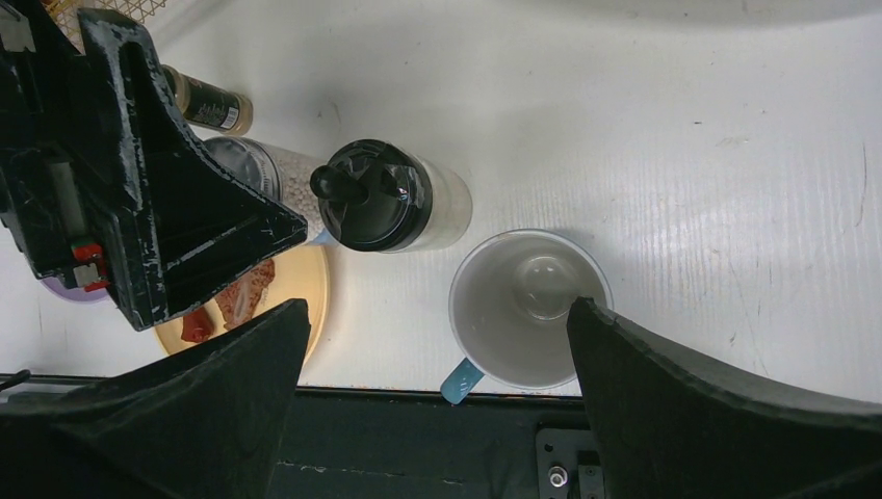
Horizontally in the camera view, the space between the mug at x=527, y=270 and the dark spice jar at x=215, y=108 lies on which side of the mug at x=527, y=270, right or left? -> Left.
Starting a slow downward pan at the top of the picture, which would a viewer see before the other: the mug at x=527, y=270 or the dark spice jar at x=215, y=108? -> The dark spice jar.
A speaker who always confuses left and right asks for 'the right one' of the dark spice jar at x=215, y=108 and the mug at x=527, y=270 in this picture. Which do they actually want, the mug at x=527, y=270 or the dark spice jar at x=215, y=108? -> The dark spice jar.
